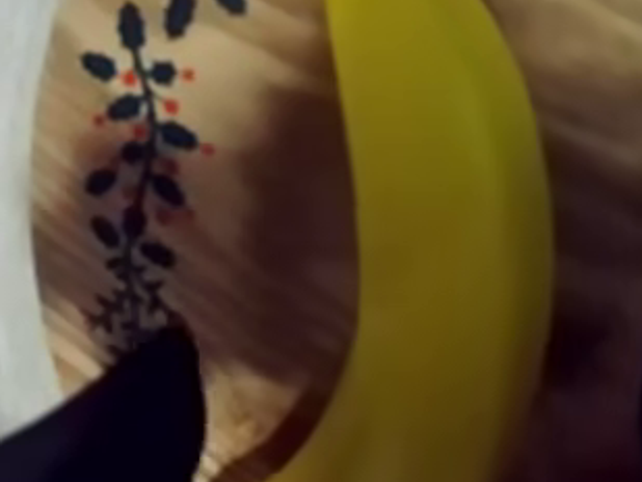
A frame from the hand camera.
Input: Which is the more faraway one, the banana at (431, 183) or pixel (67, 237)?
Output: pixel (67, 237)
Input: Distance of pixel (34, 254) from camera < 10 centimetres?
Output: no
Input: At what distance from the camera does pixel (252, 125) appear (cm)? Roughly is fine. Say it as you would aloud.
Output: fourteen centimetres
Input: please estimate depth for pixel (140, 34)
Give it in cm. Roughly is fine. Say it as you would aloud.
Output: fourteen centimetres
